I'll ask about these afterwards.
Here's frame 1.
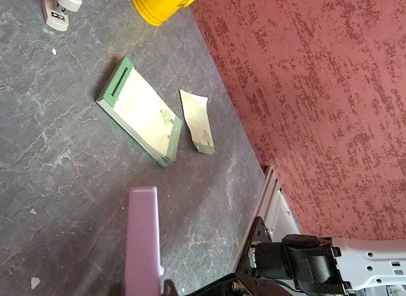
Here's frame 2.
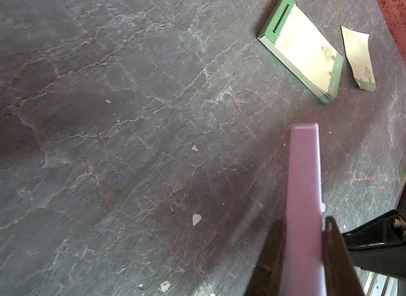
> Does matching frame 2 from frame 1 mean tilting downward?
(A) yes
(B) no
A
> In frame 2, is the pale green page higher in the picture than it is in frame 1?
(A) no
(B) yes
B
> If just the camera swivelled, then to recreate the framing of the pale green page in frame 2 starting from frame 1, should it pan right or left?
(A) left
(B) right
A
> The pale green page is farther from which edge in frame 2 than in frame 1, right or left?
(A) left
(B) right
A
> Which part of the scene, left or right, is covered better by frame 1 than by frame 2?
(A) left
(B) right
B
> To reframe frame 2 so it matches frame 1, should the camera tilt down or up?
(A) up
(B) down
A
